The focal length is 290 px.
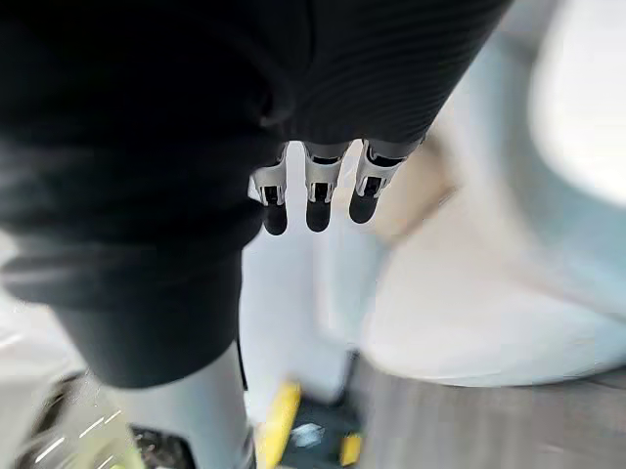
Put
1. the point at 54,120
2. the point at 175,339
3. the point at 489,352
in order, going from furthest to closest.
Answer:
the point at 489,352
the point at 175,339
the point at 54,120

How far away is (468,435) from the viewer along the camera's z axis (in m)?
0.870

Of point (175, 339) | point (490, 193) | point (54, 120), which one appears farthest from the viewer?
point (490, 193)

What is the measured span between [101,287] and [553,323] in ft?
1.897

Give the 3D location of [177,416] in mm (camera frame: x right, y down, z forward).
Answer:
(-29, 39, 69)

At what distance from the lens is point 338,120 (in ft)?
0.253

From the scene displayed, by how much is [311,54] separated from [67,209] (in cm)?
5.0

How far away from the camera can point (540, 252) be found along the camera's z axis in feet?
1.302

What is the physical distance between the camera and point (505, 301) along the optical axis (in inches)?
18.60

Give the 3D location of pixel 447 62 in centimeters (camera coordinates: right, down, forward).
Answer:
(3.0, -3.9, 6.3)

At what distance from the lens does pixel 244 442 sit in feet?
0.271

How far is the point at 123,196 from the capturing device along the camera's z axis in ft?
0.164

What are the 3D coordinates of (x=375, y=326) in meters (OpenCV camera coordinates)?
(0.207, 0.238, 0.872)

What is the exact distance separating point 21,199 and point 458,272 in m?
0.635

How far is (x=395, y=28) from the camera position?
2.15 inches

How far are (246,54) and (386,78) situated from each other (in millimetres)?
32

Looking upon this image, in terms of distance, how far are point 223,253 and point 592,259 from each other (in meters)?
0.543

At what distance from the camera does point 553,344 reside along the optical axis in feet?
1.538

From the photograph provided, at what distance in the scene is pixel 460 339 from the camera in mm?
552

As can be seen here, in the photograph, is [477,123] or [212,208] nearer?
[212,208]

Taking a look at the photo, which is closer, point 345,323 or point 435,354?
point 435,354

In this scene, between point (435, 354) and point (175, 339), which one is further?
point (435, 354)

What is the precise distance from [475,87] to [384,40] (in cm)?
54.3
